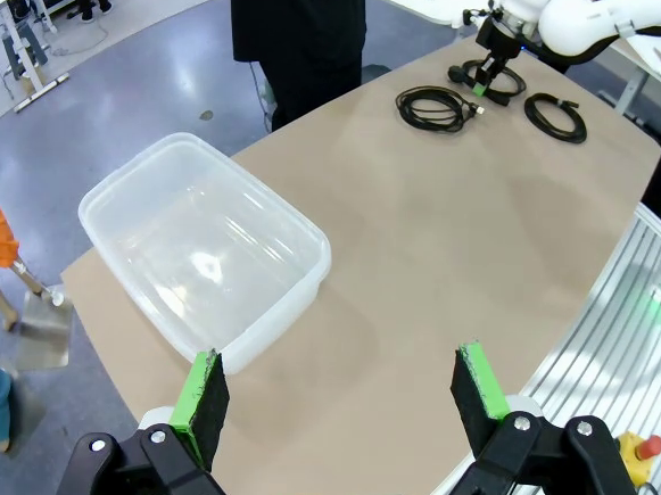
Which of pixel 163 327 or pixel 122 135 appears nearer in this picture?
pixel 163 327

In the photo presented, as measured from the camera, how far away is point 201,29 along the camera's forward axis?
277.2 centimetres

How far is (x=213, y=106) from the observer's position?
7.208ft

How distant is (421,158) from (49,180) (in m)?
2.116

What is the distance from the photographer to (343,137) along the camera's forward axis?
0.738 m

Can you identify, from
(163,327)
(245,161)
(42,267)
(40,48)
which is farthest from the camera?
(40,48)

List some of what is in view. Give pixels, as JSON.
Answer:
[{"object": "clear bin", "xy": [279, 308]}]

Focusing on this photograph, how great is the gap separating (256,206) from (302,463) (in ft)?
1.109

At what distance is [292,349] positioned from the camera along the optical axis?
0.518 metres

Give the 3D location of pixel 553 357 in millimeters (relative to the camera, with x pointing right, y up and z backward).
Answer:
(401, -198, -653)

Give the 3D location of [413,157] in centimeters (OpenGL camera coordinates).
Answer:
(14.6, 15.9, -71.1)

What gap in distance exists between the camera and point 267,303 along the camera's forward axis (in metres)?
0.546

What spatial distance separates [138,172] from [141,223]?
0.286ft

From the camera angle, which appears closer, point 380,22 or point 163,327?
point 163,327

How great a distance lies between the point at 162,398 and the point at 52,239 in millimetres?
1690

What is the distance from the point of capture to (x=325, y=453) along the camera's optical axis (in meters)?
0.445

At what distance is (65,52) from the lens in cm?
275.5

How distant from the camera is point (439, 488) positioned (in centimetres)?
43.6
